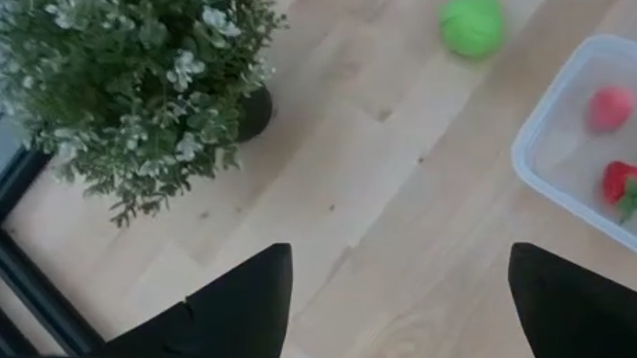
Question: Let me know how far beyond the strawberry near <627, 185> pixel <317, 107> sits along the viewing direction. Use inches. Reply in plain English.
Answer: Roughly 4 in farther from the camera.

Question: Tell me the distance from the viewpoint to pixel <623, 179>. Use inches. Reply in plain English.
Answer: Roughly 12 in from the viewpoint.

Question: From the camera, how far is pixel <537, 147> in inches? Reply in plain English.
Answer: The camera is 13 in from pixel <537, 147>.

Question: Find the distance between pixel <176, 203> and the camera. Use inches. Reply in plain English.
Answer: About 17 in.

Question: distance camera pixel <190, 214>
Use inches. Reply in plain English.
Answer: Around 17 in.

